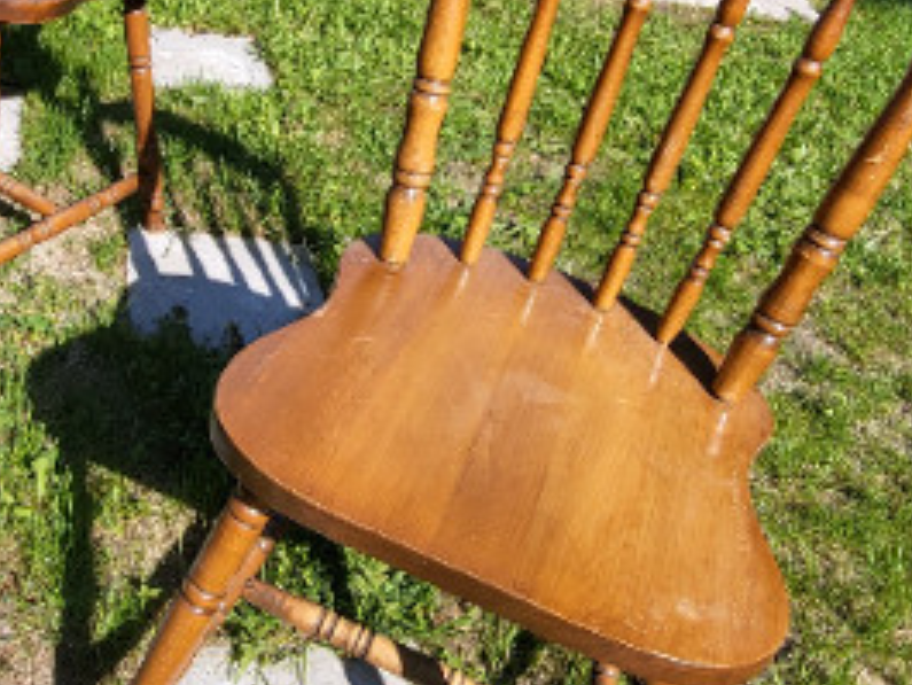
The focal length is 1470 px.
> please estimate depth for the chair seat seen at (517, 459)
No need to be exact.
approximately 109 cm
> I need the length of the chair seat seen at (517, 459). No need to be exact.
approximately 44 cm
